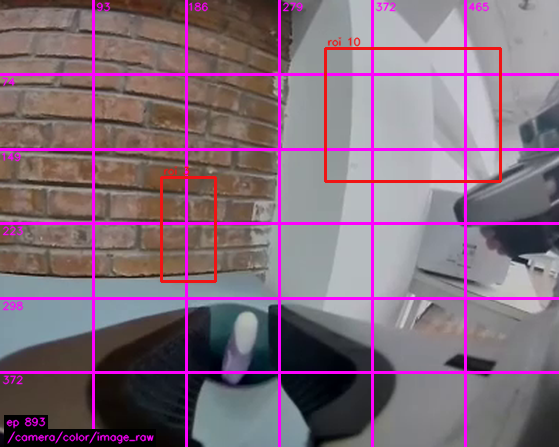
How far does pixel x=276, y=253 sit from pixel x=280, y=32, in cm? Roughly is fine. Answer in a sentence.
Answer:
That's roughly 53 cm.
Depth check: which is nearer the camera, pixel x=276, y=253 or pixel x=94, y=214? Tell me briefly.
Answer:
Closer: pixel x=94, y=214
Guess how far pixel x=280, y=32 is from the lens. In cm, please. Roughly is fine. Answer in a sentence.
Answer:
It's 40 cm away.
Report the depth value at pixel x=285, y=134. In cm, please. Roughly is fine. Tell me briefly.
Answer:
47 cm or so.
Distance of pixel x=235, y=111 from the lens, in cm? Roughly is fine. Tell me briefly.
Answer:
Maybe 39 cm.
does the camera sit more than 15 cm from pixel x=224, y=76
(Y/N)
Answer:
Y
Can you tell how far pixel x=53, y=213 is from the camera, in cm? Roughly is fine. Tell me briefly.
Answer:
Roughly 23 cm from the viewpoint.
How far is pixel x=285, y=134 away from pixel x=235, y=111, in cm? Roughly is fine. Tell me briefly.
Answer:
Close to 13 cm.
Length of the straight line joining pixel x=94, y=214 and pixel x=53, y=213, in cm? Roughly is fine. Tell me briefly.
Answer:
Looks like 7 cm.
